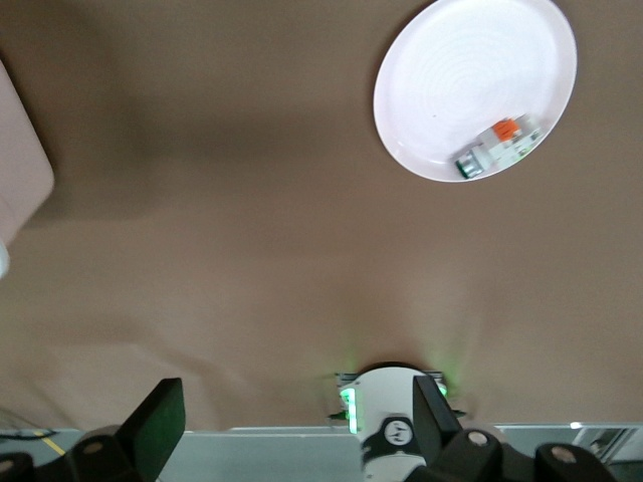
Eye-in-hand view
Input: Can you tell how far the point at (224, 296) is from the camera? [centimeters] Round it.
Output: 58
Input: Give me the depth of the point at (175, 437). [centimeters] Round it.
Output: 14
Input: Is the point at (496, 235) less than 20 cm from the camera? Write 1 for yes and 0 for no.
Output: 0
Input: Tell me the distance from the camera to the point at (247, 298). [centimeters] Round it.
Output: 58
Input: Report the depth value at the point at (514, 428). [centimeters] Round it.
Output: 80
